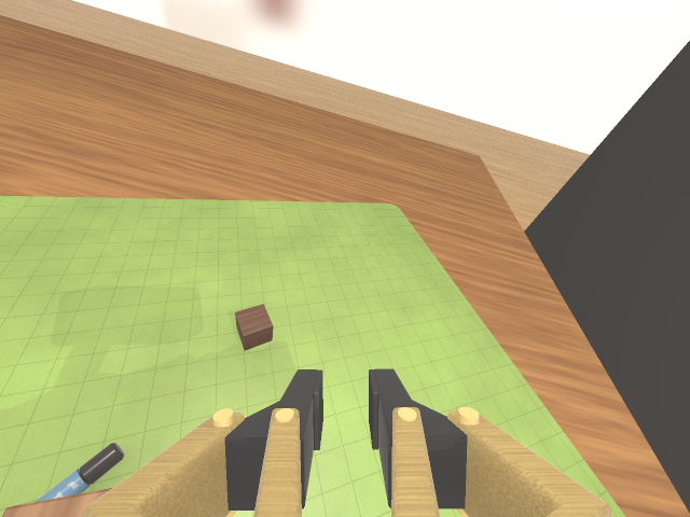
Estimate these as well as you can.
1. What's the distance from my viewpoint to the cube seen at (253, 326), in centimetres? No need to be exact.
The cube seen at (253, 326) sits about 16 cm away.
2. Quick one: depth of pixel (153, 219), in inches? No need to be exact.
9 in.
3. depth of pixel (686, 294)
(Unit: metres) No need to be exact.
The camera is 0.35 m from pixel (686, 294).
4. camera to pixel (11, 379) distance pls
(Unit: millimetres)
I'd say 133 mm.
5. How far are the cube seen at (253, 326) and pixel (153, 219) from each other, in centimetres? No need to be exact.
Somewhere around 15 cm.
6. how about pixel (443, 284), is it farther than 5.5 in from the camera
Yes
